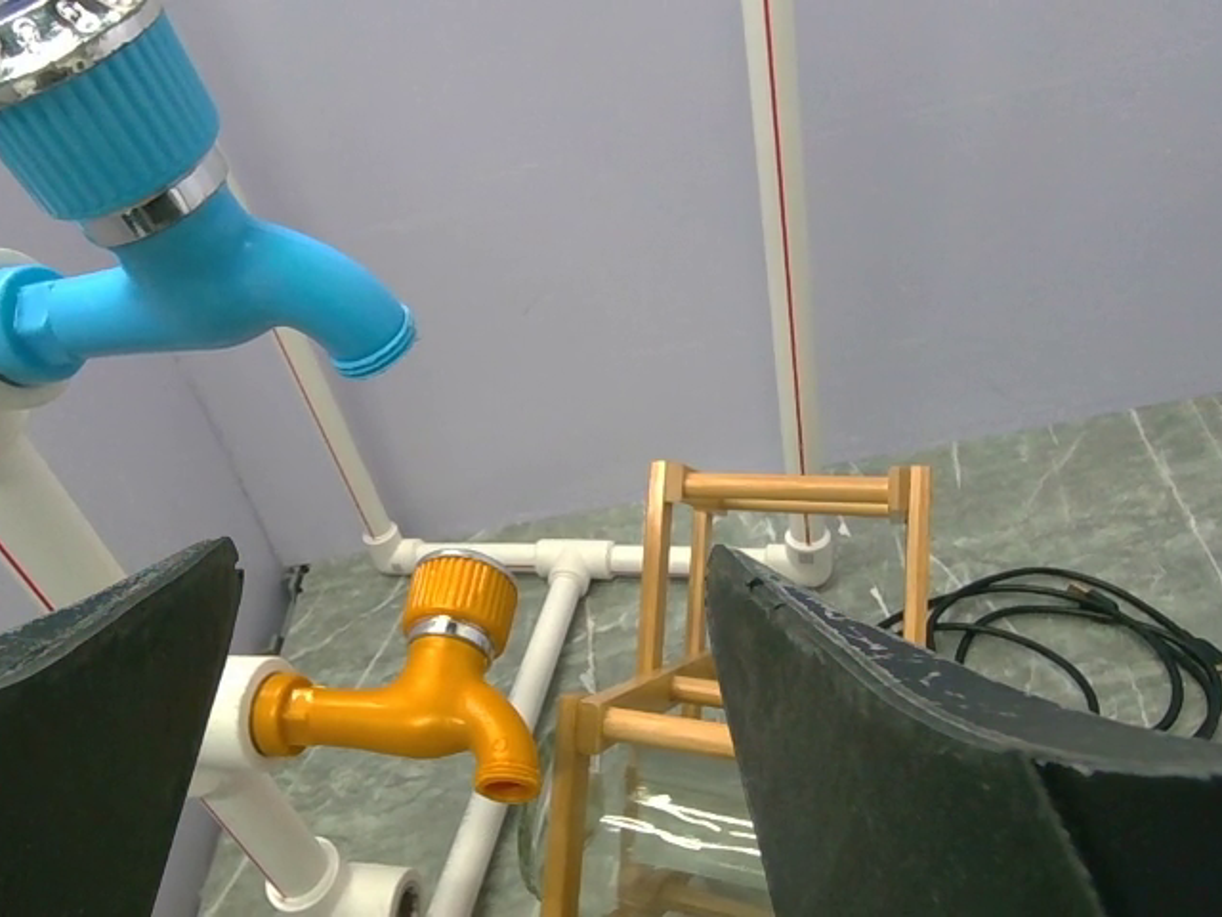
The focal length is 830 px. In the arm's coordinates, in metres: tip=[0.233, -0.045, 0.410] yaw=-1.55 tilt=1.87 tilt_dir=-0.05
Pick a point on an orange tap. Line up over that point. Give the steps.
Orange tap: at (424, 717)
Where the gripper would land: below the picture
Error right in the picture: about -0.043 m
Error up in the picture: about 0.057 m
Picture right, in the arm's axes = (cos(yaw), sin(yaw)) = (cos(-1.55), sin(-1.55)) = (0.021, -1.000)
Picture up, in the arm's axes = (-sin(yaw), cos(yaw)) = (1.000, 0.021)
Move = error right * picture right + error up * picture up = -0.043 * (0.021, -1.000) + 0.057 * (1.000, 0.021) = (0.056, 0.044) m
Target = tip + move = (0.233, -0.045) + (0.056, 0.044) = (0.289, -0.001) m
Length of the move = sqrt(0.056^2 + 0.044^2) = 0.071 m
Lined up before moving (within 0.02 m)? 0.071 >= 0.02, so no
